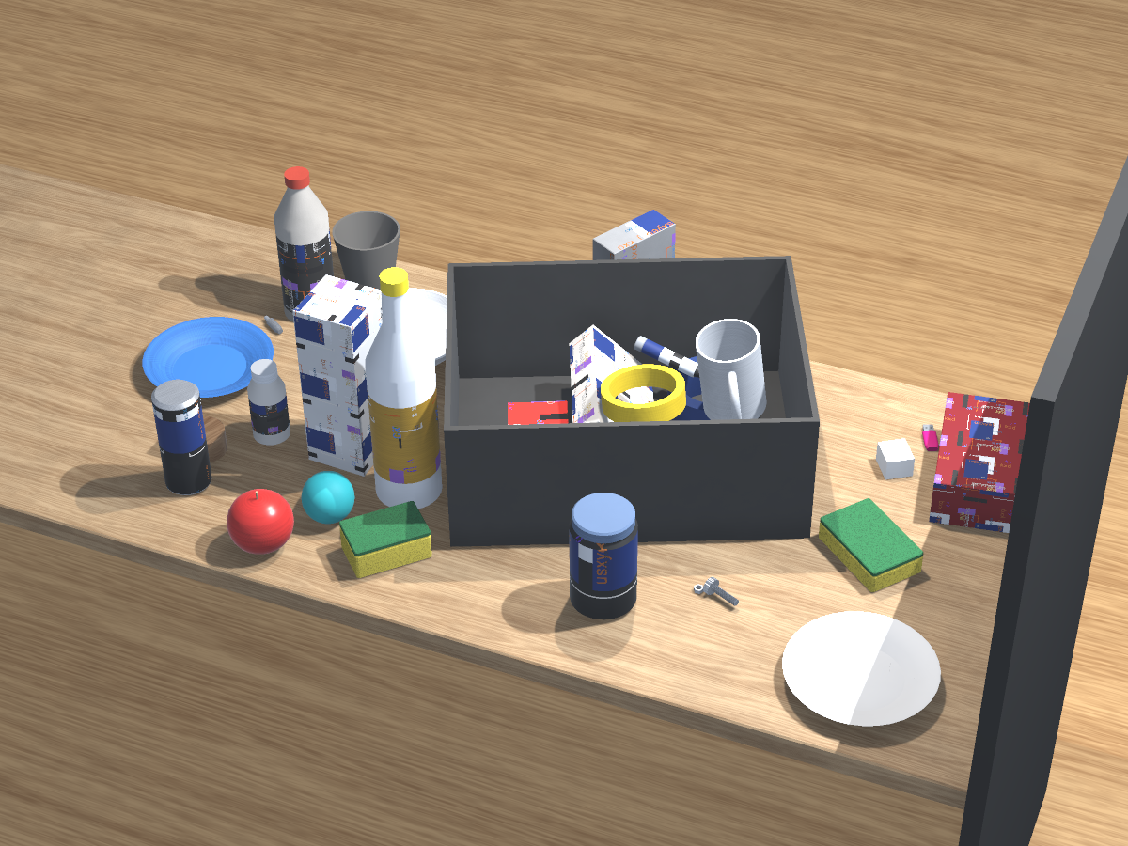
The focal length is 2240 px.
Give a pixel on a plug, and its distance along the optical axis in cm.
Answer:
(930, 438), 261.1 cm

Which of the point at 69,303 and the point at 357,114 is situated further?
the point at 357,114

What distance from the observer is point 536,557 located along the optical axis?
8.117ft

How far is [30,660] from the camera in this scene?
3.259 metres

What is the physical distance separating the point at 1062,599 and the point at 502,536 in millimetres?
625

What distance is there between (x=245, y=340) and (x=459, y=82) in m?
1.812

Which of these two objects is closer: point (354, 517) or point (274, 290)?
point (354, 517)

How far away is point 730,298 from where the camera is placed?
8.673 feet

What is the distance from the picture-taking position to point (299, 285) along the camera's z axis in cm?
276.0

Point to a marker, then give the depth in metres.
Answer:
[666,356], 2.632 metres

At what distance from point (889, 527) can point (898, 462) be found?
11.8cm

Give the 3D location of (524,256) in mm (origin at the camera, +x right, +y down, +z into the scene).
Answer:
(-72, -299, 4013)

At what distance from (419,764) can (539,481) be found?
804 millimetres

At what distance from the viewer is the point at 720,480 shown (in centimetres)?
243.6

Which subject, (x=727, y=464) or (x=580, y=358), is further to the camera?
(x=580, y=358)

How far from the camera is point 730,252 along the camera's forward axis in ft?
13.175

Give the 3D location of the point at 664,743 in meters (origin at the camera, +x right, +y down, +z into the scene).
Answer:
(0.140, 0.446, 3.126)

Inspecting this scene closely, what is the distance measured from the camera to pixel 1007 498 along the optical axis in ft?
8.088

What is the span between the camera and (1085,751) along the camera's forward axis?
3107mm
